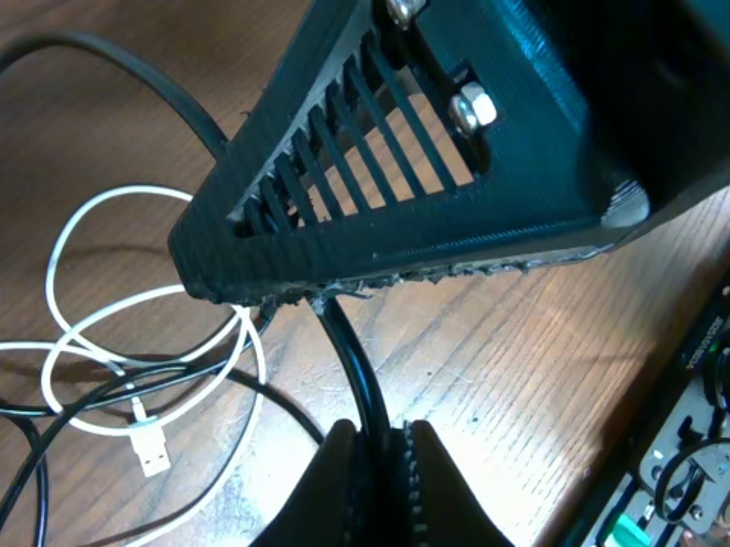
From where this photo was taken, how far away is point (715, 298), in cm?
around 34.1 cm
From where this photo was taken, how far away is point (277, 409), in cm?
around 25.9 cm
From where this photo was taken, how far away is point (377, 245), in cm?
around 7.8 cm
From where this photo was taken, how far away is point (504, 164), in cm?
around 6.7 cm
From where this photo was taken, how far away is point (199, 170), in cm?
around 25.8 cm
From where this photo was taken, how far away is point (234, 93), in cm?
around 26.6 cm
